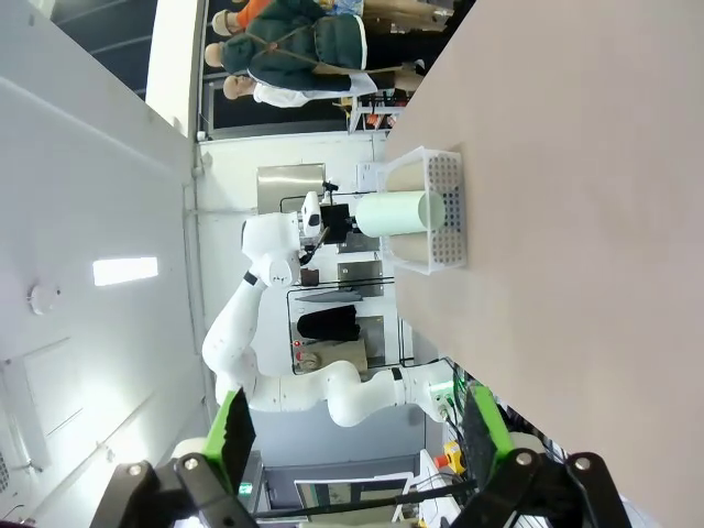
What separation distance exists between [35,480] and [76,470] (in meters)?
0.38

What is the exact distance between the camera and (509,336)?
0.52 m

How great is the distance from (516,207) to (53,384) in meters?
2.23

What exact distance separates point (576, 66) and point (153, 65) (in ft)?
14.15

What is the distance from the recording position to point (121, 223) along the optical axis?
8.386 feet

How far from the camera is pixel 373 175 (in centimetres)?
408.7

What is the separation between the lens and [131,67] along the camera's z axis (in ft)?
10.82

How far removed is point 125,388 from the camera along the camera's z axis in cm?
243.0

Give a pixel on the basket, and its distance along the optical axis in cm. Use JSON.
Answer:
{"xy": [447, 209], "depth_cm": 64.8}

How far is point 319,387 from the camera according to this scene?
3.755 ft

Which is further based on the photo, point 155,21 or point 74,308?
point 155,21

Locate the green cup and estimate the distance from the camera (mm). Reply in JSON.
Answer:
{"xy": [400, 213], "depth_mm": 648}

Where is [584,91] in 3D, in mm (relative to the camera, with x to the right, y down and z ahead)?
(216, -177, 303)

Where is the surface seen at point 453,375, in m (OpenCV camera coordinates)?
(0.290, 0.277, 1.123)

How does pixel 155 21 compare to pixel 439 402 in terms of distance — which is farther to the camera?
pixel 155 21

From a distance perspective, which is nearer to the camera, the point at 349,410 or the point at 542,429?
the point at 542,429

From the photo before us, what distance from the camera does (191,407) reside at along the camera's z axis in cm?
365.9

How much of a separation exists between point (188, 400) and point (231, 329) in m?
3.16

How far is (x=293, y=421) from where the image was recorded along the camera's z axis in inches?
174.54
